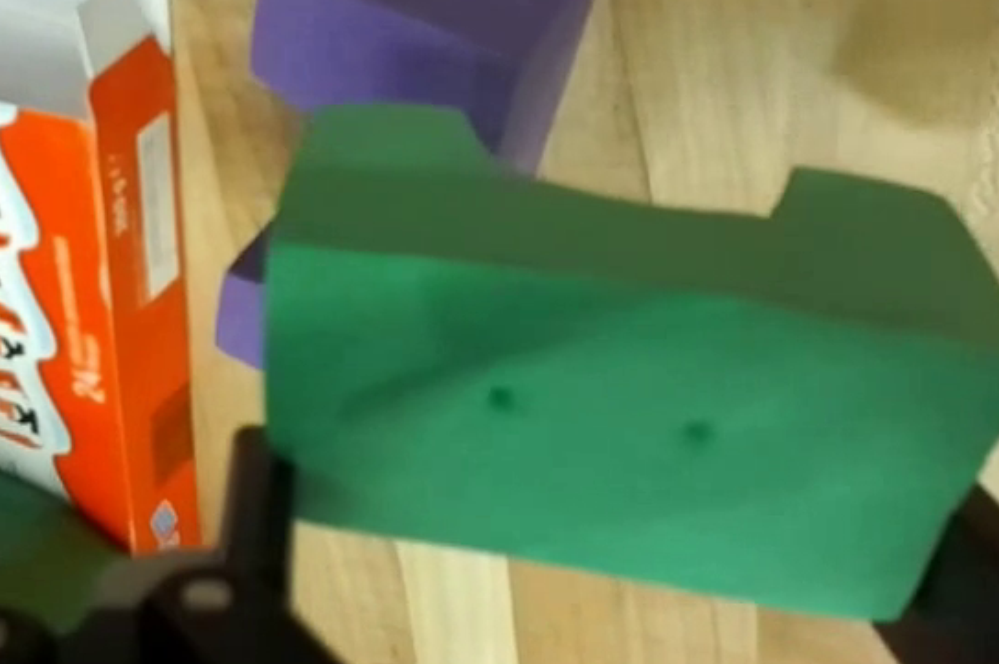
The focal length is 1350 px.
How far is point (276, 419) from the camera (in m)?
0.144
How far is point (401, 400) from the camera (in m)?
0.141
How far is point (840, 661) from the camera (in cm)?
26.0
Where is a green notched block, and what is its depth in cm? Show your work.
Position in the image: (616, 387)
Endpoints: (605, 571), (671, 210)
Apparent size = √((671 - 605)² + (571 - 210)²) = 367 px
Real size ≈ 4.0 cm
Distance = focal length × real size / apparent size = 1350 × 4.0 / 367 = 14.7 cm
